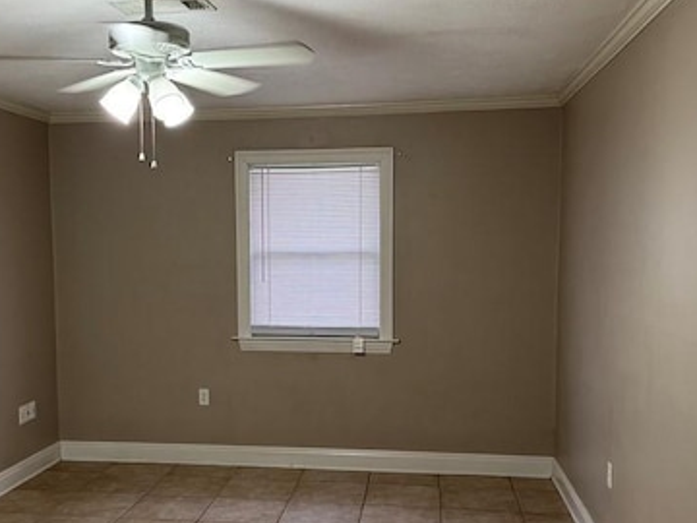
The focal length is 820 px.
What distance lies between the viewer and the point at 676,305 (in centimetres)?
278

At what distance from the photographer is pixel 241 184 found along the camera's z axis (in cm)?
525

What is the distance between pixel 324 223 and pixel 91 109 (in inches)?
64.7

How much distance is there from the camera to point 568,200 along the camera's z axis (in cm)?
487

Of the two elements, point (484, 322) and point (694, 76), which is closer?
point (694, 76)

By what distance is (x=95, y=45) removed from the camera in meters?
3.52

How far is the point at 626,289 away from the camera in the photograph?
3.47 meters

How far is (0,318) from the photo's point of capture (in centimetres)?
466

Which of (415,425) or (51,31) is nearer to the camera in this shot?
(51,31)

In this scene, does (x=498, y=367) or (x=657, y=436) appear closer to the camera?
(x=657, y=436)

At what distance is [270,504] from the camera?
15.0 feet

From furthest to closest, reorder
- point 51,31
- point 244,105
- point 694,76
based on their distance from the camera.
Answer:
point 244,105
point 51,31
point 694,76

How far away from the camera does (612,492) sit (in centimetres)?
362

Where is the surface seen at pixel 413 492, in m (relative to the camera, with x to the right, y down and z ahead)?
(0.38, 1.37, 4.82)

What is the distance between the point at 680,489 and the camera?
270 centimetres

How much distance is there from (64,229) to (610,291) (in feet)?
11.4

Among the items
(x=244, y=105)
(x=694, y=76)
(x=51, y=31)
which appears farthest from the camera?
(x=244, y=105)

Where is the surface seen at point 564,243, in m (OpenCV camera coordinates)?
(1.26, -0.10, 4.97)

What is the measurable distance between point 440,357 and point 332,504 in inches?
47.2

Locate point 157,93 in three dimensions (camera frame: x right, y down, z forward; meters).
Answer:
(-0.65, -0.57, 2.78)

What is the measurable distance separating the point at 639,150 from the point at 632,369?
0.85 metres

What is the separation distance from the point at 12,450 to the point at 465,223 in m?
3.12

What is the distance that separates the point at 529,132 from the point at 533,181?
0.29 metres
